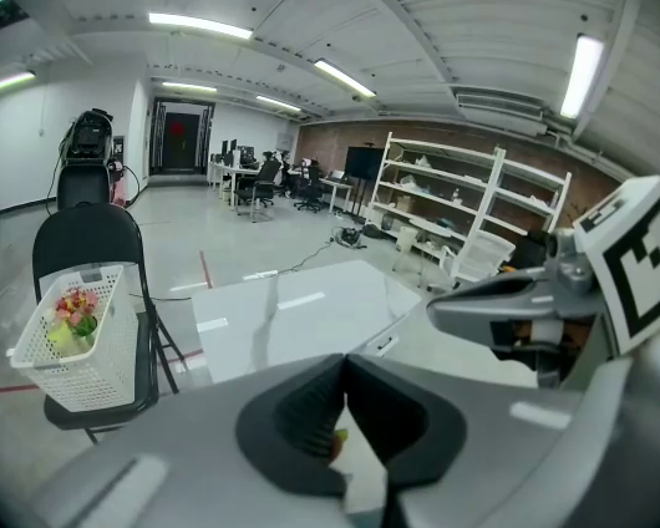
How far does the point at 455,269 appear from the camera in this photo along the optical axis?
1522 millimetres

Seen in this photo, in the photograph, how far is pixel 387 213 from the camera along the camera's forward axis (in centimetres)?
373.6

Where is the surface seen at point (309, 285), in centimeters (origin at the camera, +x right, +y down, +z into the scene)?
(-9.6, 10.2, 86.8)

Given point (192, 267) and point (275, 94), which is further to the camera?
point (275, 94)

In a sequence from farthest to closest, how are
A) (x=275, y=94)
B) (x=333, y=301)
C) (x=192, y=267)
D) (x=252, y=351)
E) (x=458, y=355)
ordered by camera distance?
(x=275, y=94) > (x=192, y=267) > (x=458, y=355) > (x=333, y=301) > (x=252, y=351)

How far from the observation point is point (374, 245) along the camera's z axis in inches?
115.47

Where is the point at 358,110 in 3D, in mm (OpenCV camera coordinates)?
(699, -4156, 4161)

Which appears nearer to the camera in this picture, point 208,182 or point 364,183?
point 364,183

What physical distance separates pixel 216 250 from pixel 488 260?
269.1 cm

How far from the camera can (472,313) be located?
0.11 m

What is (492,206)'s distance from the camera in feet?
7.88

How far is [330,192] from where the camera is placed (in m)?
5.08

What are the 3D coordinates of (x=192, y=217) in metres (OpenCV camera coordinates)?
(-2.107, -0.702, 2.491)

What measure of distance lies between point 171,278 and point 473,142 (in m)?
4.56

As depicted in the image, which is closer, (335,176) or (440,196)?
(440,196)

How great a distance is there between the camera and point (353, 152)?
4.00 m

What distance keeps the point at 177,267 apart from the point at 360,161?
400.7cm

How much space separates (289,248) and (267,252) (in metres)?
0.29

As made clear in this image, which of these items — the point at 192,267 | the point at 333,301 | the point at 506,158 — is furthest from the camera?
the point at 506,158

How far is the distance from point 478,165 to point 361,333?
3599mm

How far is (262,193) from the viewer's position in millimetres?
2708

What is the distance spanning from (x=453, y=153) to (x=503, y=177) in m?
0.93

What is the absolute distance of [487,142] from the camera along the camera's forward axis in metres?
2.23
